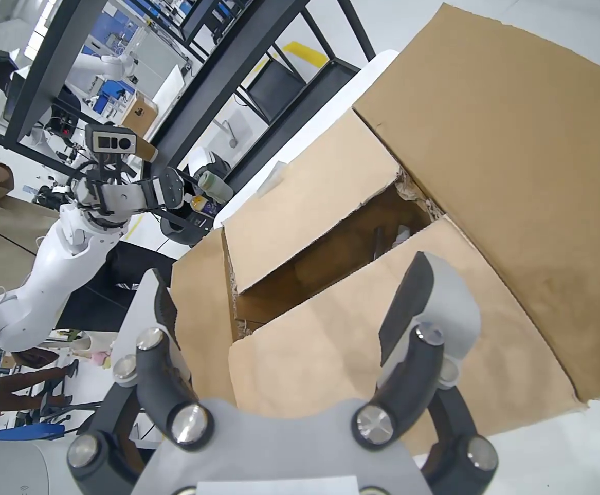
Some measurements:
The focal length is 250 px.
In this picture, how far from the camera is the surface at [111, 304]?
It's 68.3 cm away.
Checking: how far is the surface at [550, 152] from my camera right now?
14.6 cm.
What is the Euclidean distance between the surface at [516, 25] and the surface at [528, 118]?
~143.3 cm
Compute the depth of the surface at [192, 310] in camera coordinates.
The depth is 32.8 cm.
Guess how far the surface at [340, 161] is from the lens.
Depth: 26.0 cm.
